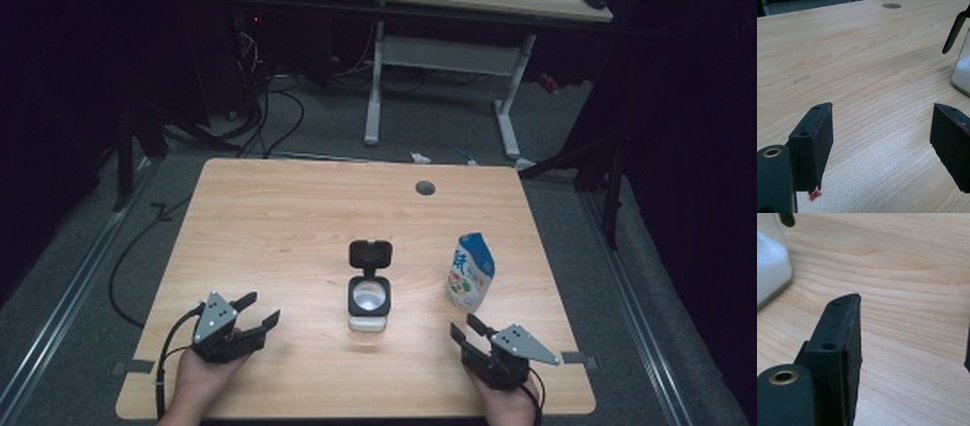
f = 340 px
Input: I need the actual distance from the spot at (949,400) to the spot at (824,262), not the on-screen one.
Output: Roughly 14.9 cm
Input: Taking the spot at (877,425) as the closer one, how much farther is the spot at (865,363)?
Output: Roughly 2.8 cm
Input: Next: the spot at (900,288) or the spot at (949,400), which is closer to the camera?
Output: The spot at (949,400)
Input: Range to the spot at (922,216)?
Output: Roughly 30.3 cm
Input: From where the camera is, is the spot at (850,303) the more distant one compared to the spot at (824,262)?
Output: No
